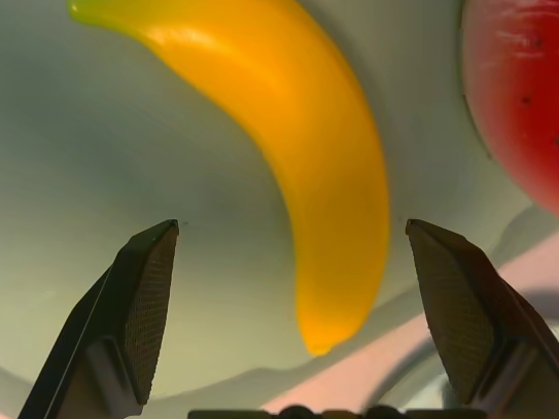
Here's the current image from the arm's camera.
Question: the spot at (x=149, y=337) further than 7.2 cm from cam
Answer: Yes.

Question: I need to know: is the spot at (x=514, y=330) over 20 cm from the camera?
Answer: No.

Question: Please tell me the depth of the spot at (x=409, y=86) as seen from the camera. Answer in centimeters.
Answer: 15.4 cm.

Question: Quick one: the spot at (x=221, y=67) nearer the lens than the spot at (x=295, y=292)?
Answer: Yes.

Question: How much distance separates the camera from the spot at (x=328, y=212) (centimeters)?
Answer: 15.5 cm.

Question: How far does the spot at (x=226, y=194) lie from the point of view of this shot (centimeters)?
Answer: 15.0 cm.

